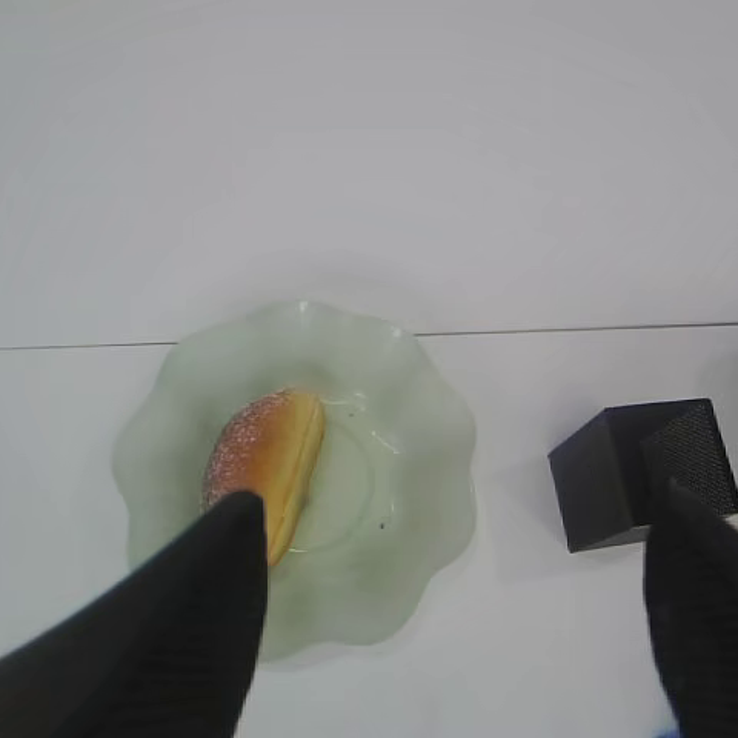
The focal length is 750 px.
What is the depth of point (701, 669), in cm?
9.9
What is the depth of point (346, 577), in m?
0.48
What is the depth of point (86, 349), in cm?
52.0
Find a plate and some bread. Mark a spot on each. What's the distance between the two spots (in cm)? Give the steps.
Plate: at (412, 538), depth ≈ 48.6 cm
Bread: at (265, 457), depth ≈ 45.3 cm
Offset in the image plane ≈ 10.4 cm
Depth offset = 48.6 - 45.3 = 3.3 cm
Total distance = sqrt(offset in the image plane^2 + depth offset^2) = sqrt(10.4^2 + 3.3^2) = 10.9 cm
